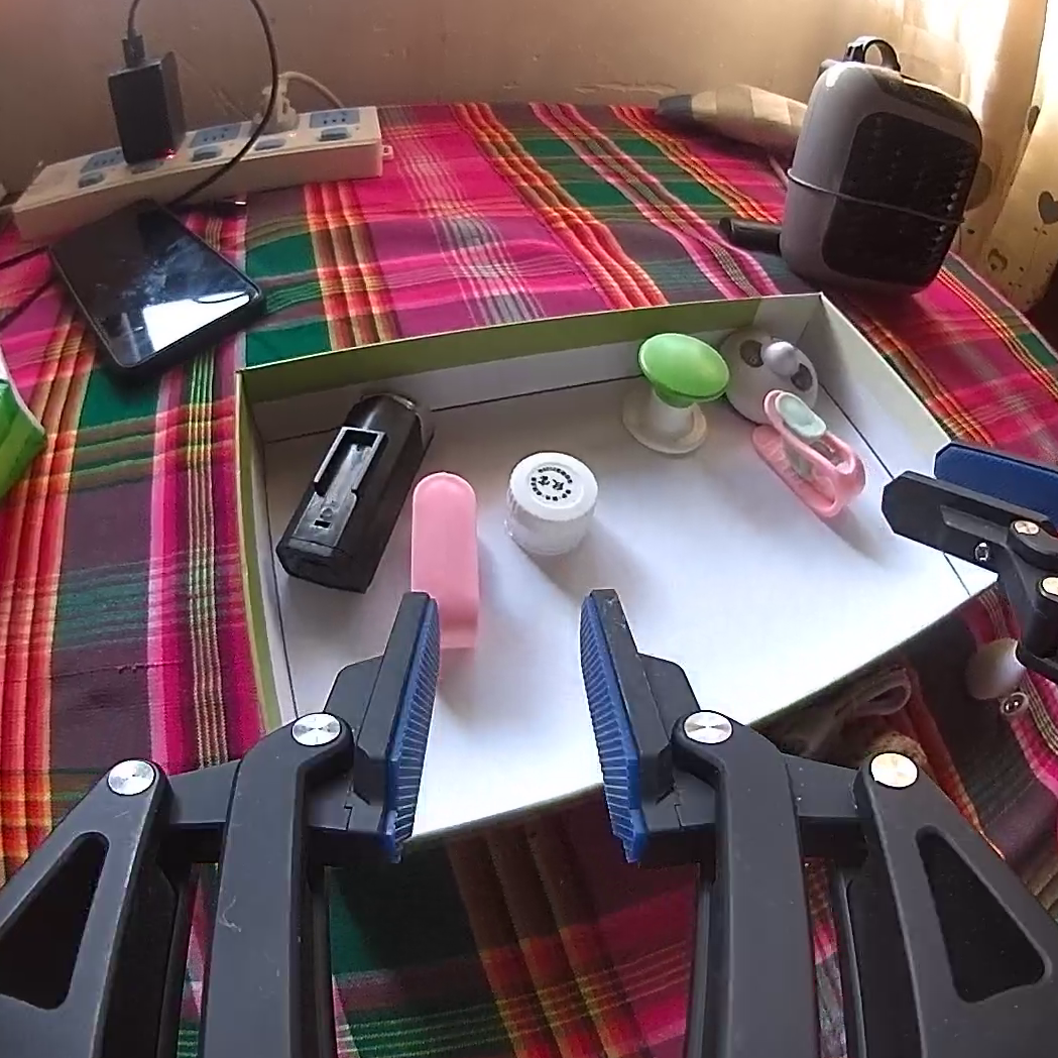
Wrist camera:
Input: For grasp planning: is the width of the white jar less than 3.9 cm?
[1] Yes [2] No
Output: [1]
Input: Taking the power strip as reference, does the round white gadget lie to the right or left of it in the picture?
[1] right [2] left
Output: [1]
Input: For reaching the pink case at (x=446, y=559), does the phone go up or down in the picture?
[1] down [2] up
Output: [1]
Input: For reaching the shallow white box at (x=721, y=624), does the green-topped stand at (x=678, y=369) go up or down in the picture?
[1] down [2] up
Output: [1]
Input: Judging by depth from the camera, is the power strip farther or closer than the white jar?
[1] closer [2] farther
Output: [2]
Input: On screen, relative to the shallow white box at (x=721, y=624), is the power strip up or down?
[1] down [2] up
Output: [2]
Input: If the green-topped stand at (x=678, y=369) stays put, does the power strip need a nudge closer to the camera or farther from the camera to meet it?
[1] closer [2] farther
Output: [1]
